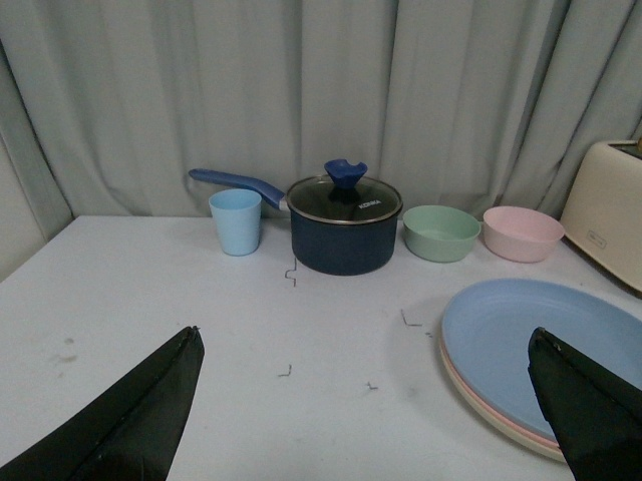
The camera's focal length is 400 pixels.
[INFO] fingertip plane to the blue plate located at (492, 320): 29 cm
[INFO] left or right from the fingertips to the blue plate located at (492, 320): right
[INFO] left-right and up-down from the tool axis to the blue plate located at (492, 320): right by 19 cm / down by 24 cm
